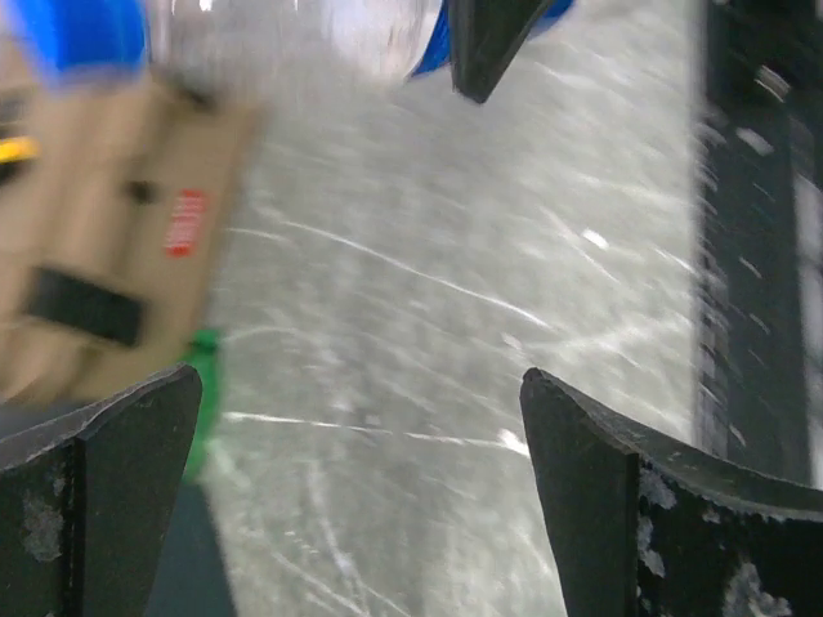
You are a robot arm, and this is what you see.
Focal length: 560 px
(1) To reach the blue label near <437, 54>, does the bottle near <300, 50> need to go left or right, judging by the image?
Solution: right
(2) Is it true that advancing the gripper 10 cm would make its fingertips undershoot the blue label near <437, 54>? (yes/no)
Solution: No
